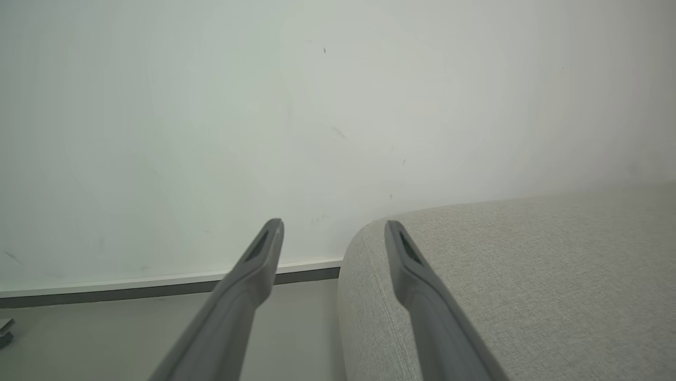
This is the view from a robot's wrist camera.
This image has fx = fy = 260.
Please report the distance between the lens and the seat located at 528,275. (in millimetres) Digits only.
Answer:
255
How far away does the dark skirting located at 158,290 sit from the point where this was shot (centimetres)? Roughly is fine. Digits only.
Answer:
71
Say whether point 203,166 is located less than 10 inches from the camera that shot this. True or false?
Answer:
False.
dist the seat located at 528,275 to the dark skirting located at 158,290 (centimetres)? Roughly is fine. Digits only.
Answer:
84
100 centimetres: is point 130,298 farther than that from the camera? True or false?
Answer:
False.
